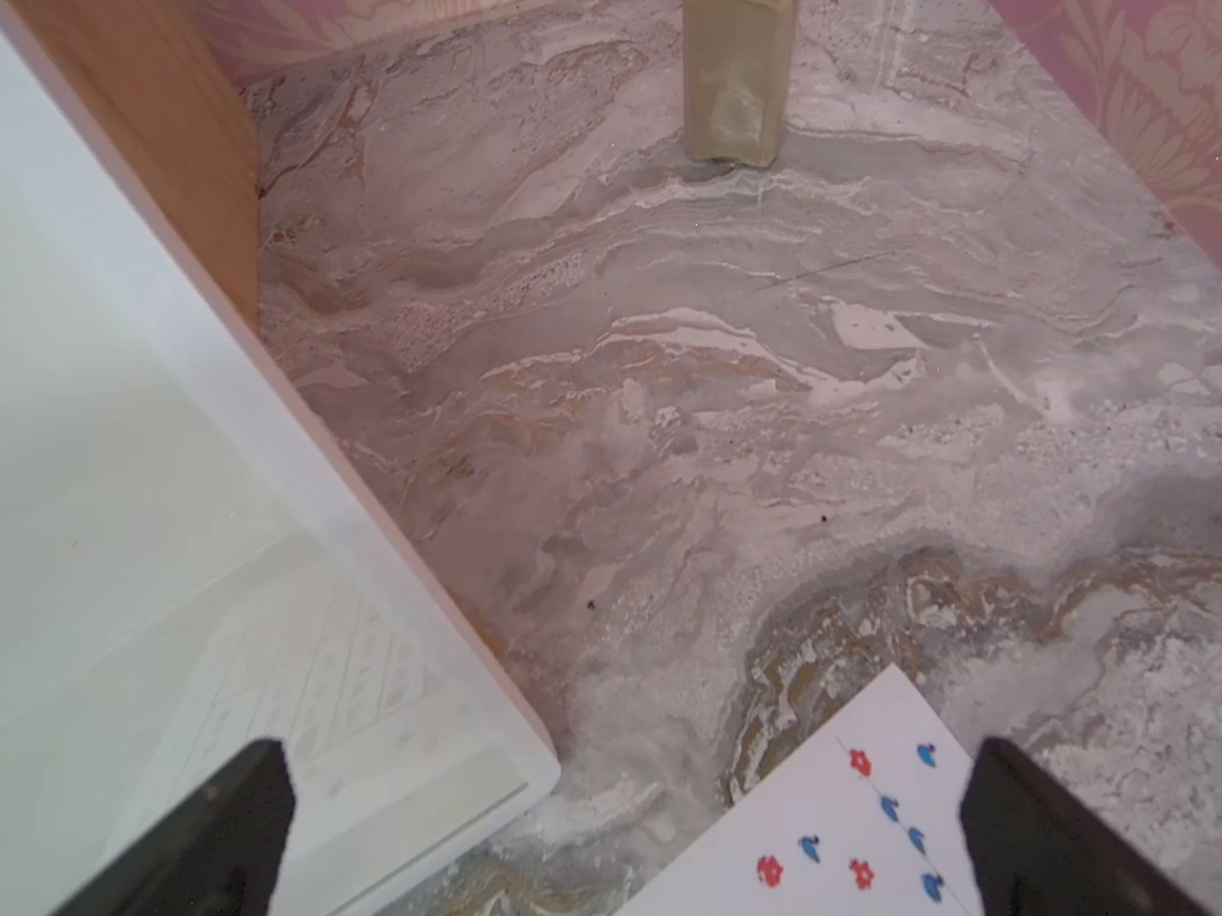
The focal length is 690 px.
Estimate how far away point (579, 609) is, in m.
0.24
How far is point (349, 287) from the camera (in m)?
0.32
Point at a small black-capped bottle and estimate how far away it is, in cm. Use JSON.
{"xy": [742, 13], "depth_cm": 26.4}
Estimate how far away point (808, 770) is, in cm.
21.4
